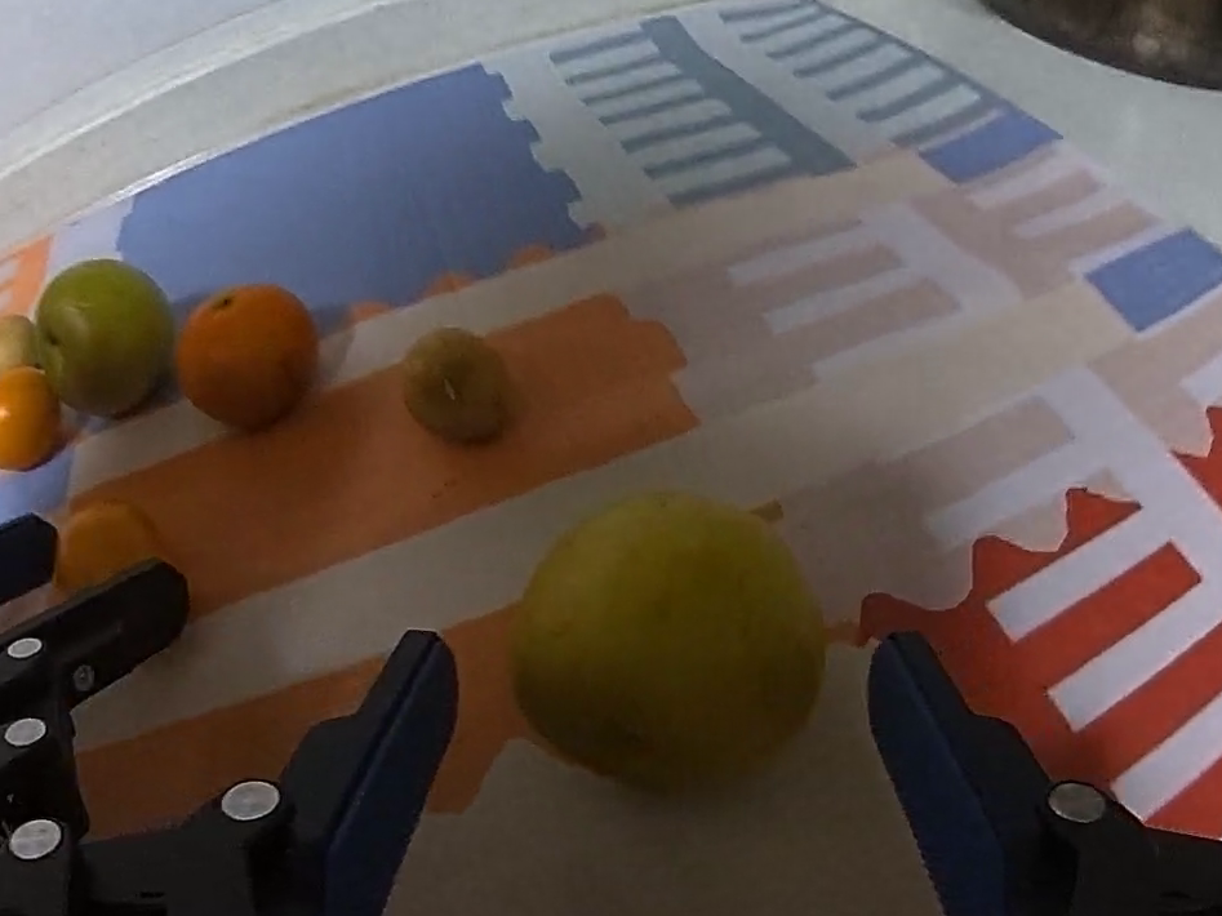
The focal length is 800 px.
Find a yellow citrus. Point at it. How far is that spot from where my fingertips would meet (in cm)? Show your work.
Where the fingertips would meet: pixel (668, 648), depth ≈ 12.9 cm
Yellow citrus: pixel (666, 635), depth ≈ 10.5 cm
Ahead = object depth - fingertip depth = 10.5 - 12.9 = -2.4 cm
Right of the fingertips ≈ 0.0 cm
Down from the fingertips ≈ -0.9 cm
Straight-line distance = sqrt(ahead^2 + right^2 + down^2) = sqrt((-2.4)^2 + 0.0^2 + (-0.9)^2) = 2.6 cm
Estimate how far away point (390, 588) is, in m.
0.163
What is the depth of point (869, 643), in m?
0.145
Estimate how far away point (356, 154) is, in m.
0.307
